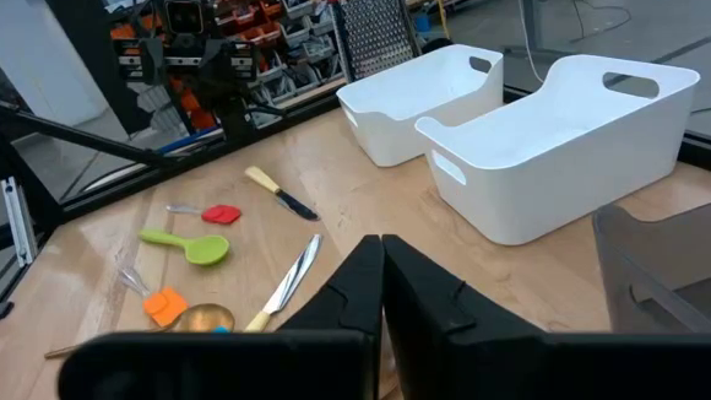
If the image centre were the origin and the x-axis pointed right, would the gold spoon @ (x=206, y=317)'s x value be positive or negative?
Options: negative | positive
negative

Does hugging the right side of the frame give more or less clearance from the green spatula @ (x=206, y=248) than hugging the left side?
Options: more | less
more

